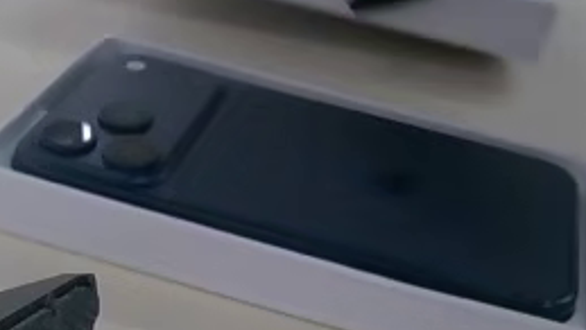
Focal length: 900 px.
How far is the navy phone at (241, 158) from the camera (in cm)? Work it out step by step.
Actual span ≈ 15.4 cm
Endpoints: (50, 107), (577, 249)
Span in pixels = sqrt((577 - 50)^2 + (249 - 107)^2) = 546 px
Distance from the camera = focal length * actual span / span in pixels = 900 * 15.4 / 546 = 25.4 cm
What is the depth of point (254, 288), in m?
0.233
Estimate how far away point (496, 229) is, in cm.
24.7
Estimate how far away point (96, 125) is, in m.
0.253
